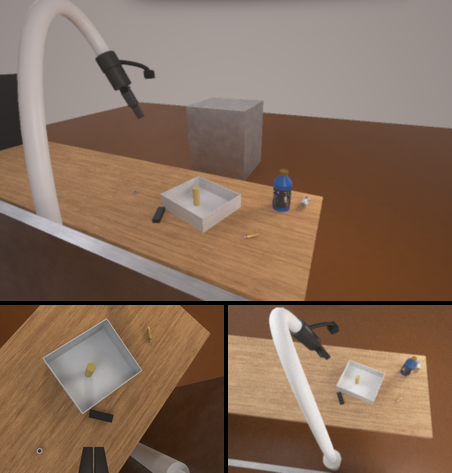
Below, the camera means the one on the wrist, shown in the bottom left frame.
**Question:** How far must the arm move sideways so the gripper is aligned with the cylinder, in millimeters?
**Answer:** left 11

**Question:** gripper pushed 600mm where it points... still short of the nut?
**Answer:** no

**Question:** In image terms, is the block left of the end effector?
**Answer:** no

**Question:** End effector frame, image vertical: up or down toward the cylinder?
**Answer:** up

